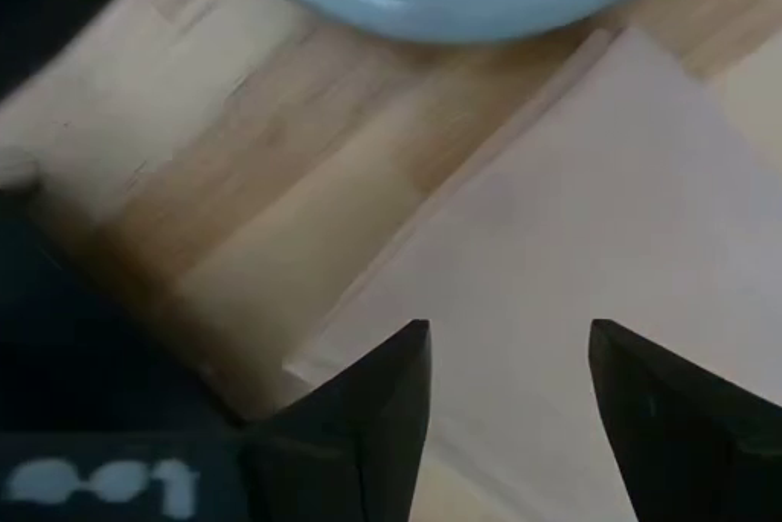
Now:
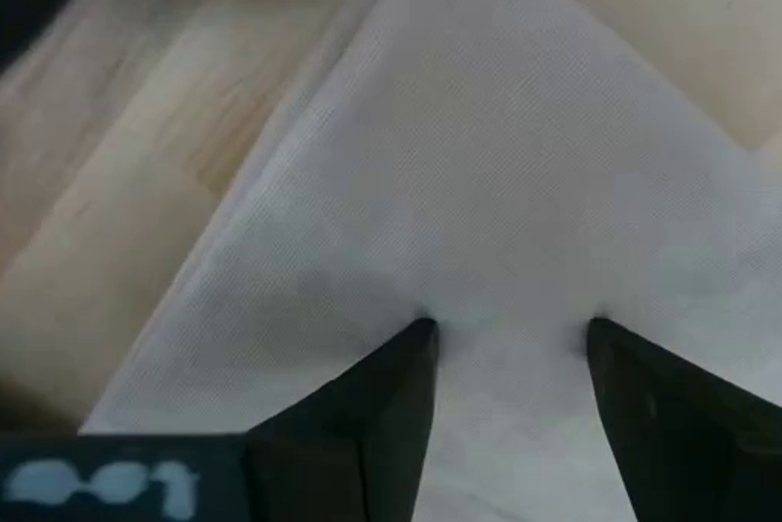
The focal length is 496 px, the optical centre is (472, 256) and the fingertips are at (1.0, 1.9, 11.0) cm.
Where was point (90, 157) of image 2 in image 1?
[336, 153]
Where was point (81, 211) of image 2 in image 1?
[316, 189]
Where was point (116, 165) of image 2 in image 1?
[353, 160]
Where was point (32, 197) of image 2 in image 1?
[282, 176]
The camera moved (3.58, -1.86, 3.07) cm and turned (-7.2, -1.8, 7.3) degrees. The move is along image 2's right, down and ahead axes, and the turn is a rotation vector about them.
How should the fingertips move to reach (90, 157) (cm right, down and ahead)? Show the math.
Same point in image 1: (336, 153)
Lens distortion: small
Corrected for the turn = (336, 153) rotated by (7.2, 1.8, -7.3) degrees = (332, 105)
Parallax in x = 332 - 90 = 242 px
Pixels from centre = 332 - 472 = -140 px
Depth = (focal length * move right - pixels from centre * move ahead) / parallax = (496 * 3.58 - (-140) * 3.07) / 242 = (1775.68 - (-429.8)) / 242 = 2205.48 / 242 = 9.1 cm
Right of the camera = (x - centre x) * depth / focal length = (90 - 472) * 9.1 / 496 = -7.0 cm
Down from the camera = (y - centre y) * depth / focal length = (157 - 256) * 9.1 / 496 = -1.8 cm
Offset = (right, down, depth) - fingertips = (-7.0, -1.8, 9.1) - (1.0, 1.9, 11.0) = (-8.0, -3.7, -1.9) cm
Is that point where the fingertips would close? no
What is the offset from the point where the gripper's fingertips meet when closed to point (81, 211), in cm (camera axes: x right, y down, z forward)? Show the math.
Same point in image 1: (316, 189)
Lens distortion: small
Corrected for the turn = (316, 189) rotated by (7.2, 1.8, -7.3) degrees = (318, 145)
Parallax in x = 318 - 81 = 237 px
Pixels from centre = 318 - 472 = -154 px
Depth = (focal length * move right - pixels from centre * move ahead) / parallax = (496 * 3.58 - (-154) * 3.07) / 237 = (1775.68 - (-472.78)) / 237 = 2248.46 / 237 = 9.5 cm
Right of the camera = (x - centre x) * depth / focal length = (81 - 472) * 9.5 / 496 = -7.5 cm
Down from the camera = (y - centre y) * depth / focal length = (211 - 256) * 9.5 / 496 = -0.9 cm
Offset = (right, down, depth) - fingertips = (-7.5, -0.9, 9.5) - (1.0, 1.9, 11.0) = (-8.5, -2.8, -1.5) cm
Is that point where the fingertips would close? no
